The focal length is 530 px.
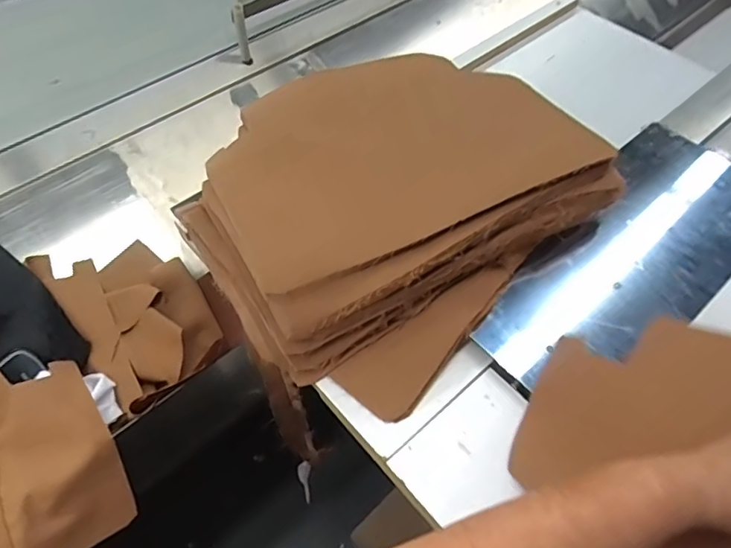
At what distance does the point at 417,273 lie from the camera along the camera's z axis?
1.721 feet

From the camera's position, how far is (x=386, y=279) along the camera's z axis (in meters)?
0.514

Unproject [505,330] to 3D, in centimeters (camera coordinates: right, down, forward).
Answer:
(14.9, 6.1, 56.3)

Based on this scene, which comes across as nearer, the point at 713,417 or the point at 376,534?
the point at 713,417

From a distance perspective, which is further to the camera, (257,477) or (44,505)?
(257,477)

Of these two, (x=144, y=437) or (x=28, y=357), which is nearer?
(x=28, y=357)

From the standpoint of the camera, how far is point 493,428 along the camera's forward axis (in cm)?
52.2

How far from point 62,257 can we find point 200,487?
749 mm

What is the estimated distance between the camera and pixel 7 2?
0.897 meters

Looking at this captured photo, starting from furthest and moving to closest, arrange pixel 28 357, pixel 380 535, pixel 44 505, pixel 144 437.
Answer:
pixel 144 437, pixel 380 535, pixel 28 357, pixel 44 505

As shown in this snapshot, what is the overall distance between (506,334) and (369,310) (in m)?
0.152

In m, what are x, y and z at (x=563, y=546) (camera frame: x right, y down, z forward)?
(0.113, 0.155, 0.301)

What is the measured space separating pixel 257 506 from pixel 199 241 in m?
0.891

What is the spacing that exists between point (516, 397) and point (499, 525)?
0.814ft

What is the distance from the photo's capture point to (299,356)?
52.7cm

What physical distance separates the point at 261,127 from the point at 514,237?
325mm

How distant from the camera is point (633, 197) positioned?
67.7 cm

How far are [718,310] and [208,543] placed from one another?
1.155 m

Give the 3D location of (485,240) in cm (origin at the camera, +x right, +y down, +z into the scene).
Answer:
(12.4, -3.4, 54.6)

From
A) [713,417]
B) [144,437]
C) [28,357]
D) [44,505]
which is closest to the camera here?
[713,417]

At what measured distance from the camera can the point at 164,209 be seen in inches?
30.93

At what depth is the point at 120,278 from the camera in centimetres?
74.0

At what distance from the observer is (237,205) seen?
1.799ft
